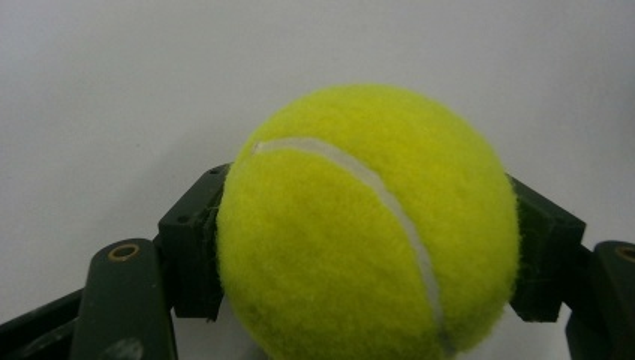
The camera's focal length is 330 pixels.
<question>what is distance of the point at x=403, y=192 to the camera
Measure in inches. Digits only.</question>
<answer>1.7</answer>
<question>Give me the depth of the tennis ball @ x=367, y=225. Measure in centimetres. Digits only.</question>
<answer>4.2</answer>
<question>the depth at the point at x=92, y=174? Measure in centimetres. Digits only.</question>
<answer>10.4</answer>
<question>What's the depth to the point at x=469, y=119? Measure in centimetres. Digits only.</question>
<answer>14.0</answer>
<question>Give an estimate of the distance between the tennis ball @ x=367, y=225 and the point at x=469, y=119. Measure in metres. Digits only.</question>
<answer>0.119</answer>
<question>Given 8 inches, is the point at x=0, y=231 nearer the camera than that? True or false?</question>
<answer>True.</answer>
